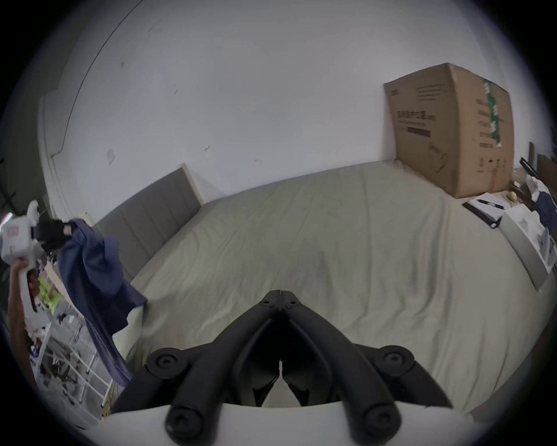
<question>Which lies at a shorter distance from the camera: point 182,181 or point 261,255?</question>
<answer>point 261,255</answer>
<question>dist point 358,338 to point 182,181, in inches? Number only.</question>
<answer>53.0</answer>
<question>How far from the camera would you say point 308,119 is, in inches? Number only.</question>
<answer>34.1</answer>
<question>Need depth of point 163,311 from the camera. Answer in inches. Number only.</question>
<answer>15.3</answer>
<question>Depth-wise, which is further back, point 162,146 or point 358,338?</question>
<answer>point 162,146</answer>
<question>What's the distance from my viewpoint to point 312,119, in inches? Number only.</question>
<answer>33.9</answer>
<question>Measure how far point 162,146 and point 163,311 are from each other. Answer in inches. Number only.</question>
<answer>52.2</answer>
